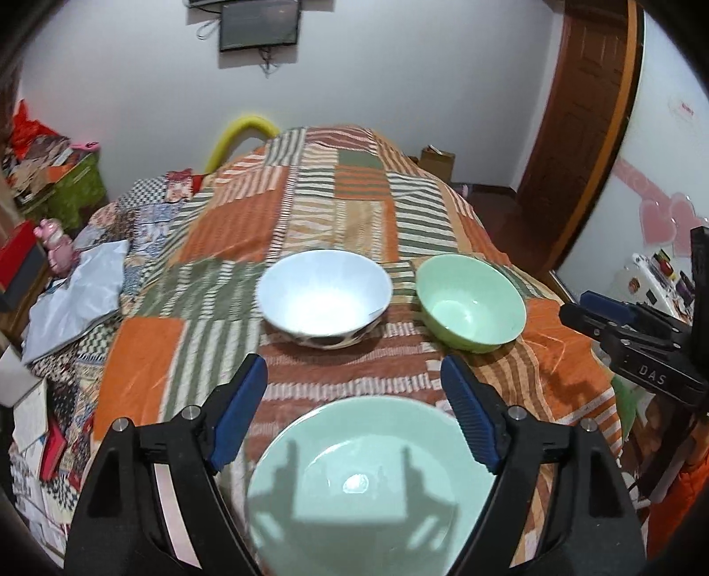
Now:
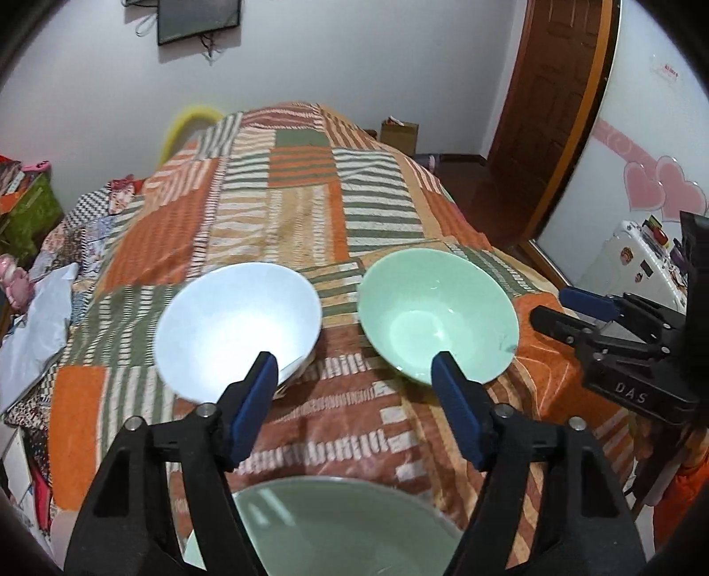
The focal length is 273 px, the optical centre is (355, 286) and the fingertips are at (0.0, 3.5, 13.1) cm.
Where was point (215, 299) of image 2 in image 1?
[303, 273]
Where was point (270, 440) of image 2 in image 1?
[343, 376]
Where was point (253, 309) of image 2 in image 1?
[334, 285]
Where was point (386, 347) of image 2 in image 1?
[431, 321]
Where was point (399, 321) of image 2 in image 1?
[439, 306]
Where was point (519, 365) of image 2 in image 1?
[525, 346]
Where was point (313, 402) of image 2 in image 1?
[377, 351]
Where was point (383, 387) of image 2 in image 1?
[428, 346]
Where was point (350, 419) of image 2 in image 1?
[404, 365]
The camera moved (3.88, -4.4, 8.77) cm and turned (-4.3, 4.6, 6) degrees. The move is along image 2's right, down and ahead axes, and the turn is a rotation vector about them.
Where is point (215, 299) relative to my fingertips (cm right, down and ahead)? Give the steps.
In image 1: (303, 273)
Lens distortion: too large to triangulate
Estimated depth ≈ 23.1 cm
Right of the camera ≈ -13.1 cm
Down from the camera ≈ 1.3 cm
From the fingertips = (right, down, depth) - fingertips = (-13.1, 1.3, 23.1) - (0.0, 3.5, 13.1) = (-13.1, -2.2, 10.0) cm
Between the fingers? no
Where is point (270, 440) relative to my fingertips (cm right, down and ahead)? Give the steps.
In image 1: (343, 376)
Lens distortion: too large to triangulate
Estimated depth ≈ 16.9 cm
Right of the camera ≈ -6.1 cm
Down from the camera ≈ 11.3 cm
From the fingertips = (right, down, depth) - fingertips = (-6.1, 11.3, 16.9) - (0.0, 3.5, 13.1) = (-6.1, 7.8, 3.8) cm
Between the fingers? no
